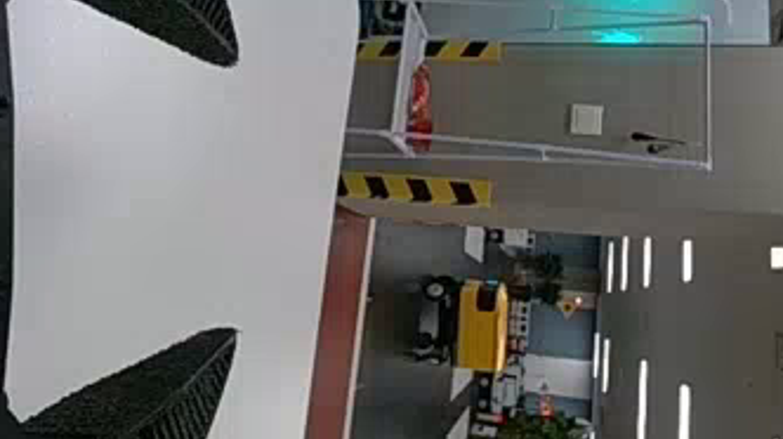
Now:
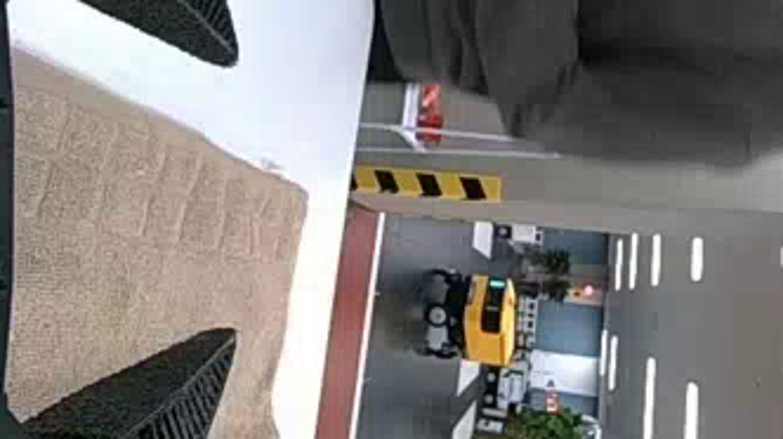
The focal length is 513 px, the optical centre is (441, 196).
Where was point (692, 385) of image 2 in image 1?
[684, 387]
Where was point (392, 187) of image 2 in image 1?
[383, 192]
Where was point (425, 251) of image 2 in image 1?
[416, 255]
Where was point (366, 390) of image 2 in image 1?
[359, 397]
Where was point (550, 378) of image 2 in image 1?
[544, 382]
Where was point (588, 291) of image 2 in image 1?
[580, 294]
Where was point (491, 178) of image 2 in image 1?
[481, 182]
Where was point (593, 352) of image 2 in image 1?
[585, 355]
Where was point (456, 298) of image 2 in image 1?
[448, 302]
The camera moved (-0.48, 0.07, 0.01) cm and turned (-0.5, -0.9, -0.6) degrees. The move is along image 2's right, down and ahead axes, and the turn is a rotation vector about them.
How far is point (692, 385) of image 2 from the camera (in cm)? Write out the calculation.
Same point in image 1: (684, 387)
Lens distortion: small
Without the rotation = (684, 387) rotated by (0.5, 0.9, 0.6) degrees = (691, 386)
Shift in x = 691 − 692 = -1 px, too small to triangulate
Depth ≈ 573.5 cm
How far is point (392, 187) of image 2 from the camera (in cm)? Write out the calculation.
Same point in image 1: (383, 192)
Lens distortion: small
Without the rotation = (383, 192) rotated by (0.5, 0.9, 0.6) degrees = (391, 187)
Shift in x = 391 − 392 = -1 px, too small to triangulate
Depth ≈ 221.9 cm
